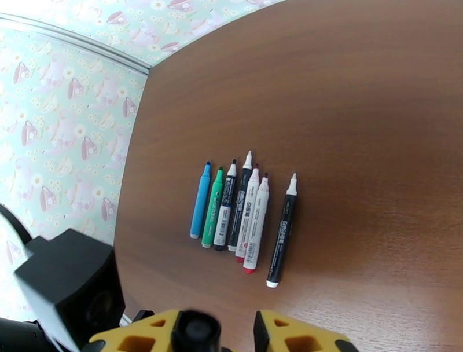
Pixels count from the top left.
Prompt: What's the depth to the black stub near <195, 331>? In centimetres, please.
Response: 6.8cm

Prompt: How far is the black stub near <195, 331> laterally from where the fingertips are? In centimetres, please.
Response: Left 1.2cm

